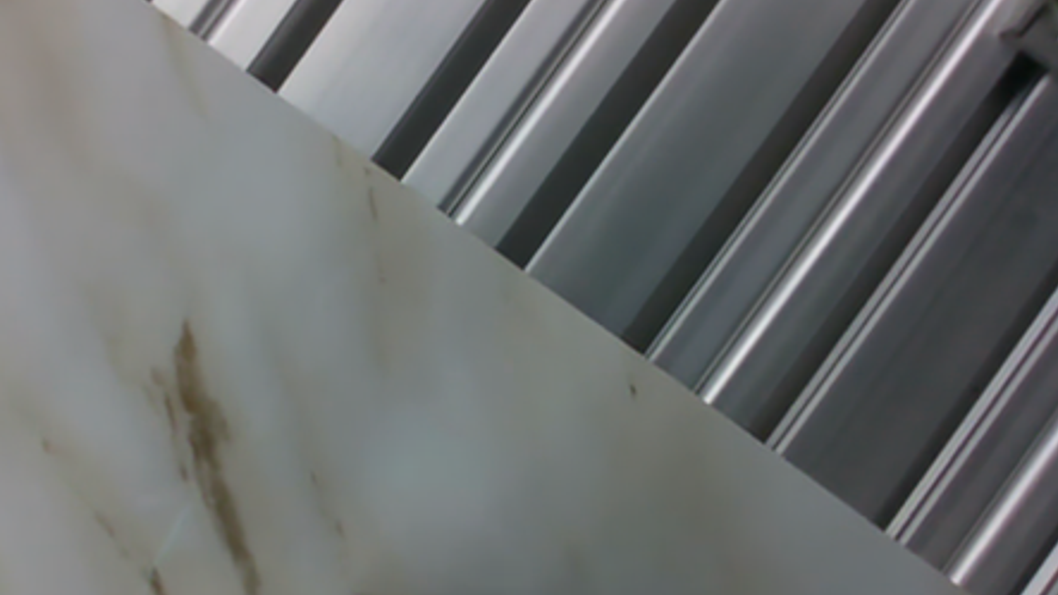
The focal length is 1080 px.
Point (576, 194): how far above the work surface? 0.0 cm.
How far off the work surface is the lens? 27.9 cm.
